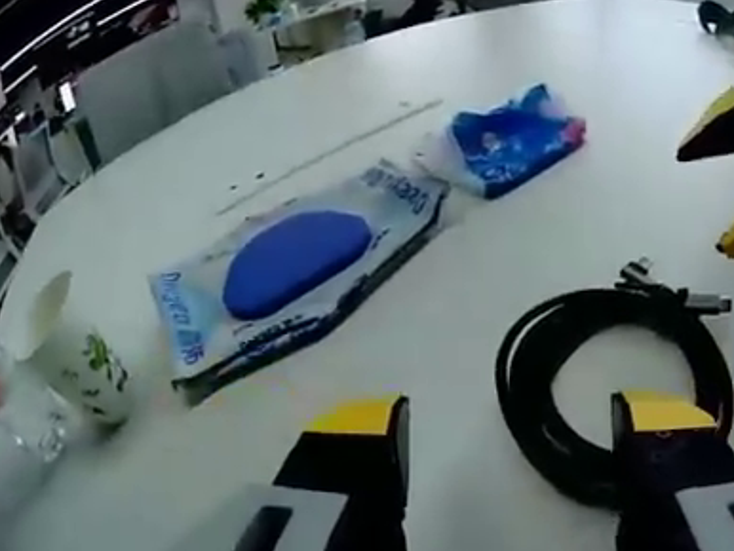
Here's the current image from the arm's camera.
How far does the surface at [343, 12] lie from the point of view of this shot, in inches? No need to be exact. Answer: 116 inches.
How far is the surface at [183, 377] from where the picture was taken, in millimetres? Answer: 213 millimetres.
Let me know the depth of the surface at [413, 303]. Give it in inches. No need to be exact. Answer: 9 inches.
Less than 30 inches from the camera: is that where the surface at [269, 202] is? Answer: Yes.
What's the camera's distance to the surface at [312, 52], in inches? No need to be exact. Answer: 156 inches.
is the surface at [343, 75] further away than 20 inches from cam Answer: Yes.
